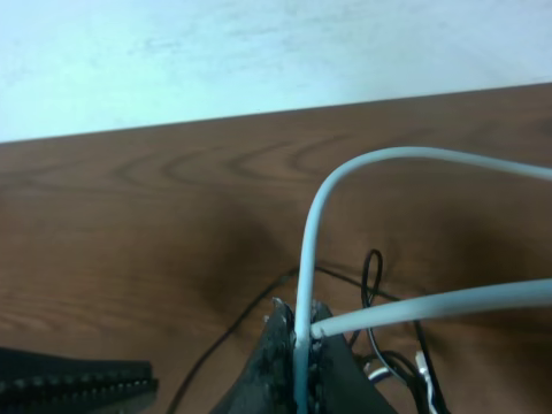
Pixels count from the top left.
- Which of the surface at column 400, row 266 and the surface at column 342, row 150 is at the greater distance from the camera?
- The surface at column 342, row 150 lies farther out.
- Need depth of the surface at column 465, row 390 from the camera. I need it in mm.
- Approximately 334 mm.
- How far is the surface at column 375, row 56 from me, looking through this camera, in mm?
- The depth is 486 mm.
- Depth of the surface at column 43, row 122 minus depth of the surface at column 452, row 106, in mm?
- 177 mm more distance.
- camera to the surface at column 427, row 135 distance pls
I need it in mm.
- It's 496 mm away.
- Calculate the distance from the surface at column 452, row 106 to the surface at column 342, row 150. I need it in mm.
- 167 mm or so.
